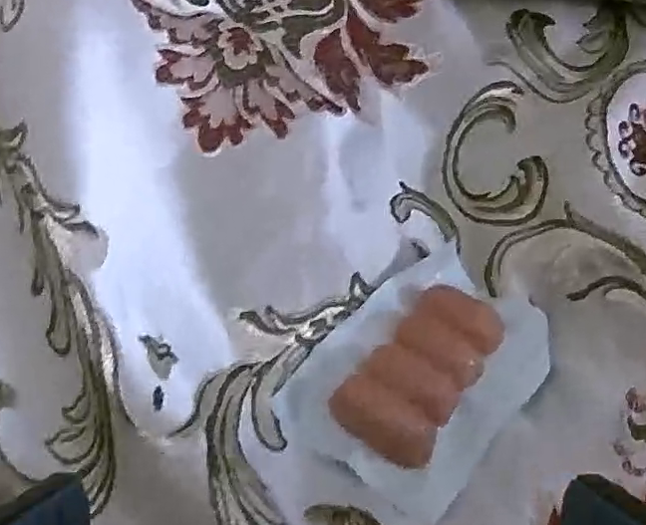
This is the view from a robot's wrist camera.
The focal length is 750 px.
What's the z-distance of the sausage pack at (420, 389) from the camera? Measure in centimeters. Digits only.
23.0
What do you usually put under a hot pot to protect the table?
A trivet
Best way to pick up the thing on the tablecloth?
Grip it gently across its narrower side, and avoid pinching the cloth underneath.
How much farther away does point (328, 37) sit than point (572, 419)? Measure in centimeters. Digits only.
5.2
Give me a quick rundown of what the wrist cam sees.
A pale, shiny cloth with olive scrolls and dark red floral patterns fills the view. Lying on it at an angle is a whitish pack with four plump pinkish-orange pieces side by side, looking like sausages. Dark gripper tips show at the two bottom corners.
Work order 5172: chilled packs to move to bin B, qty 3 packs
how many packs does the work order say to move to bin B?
3 packs
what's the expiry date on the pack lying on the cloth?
Can't tell, no date is visible.
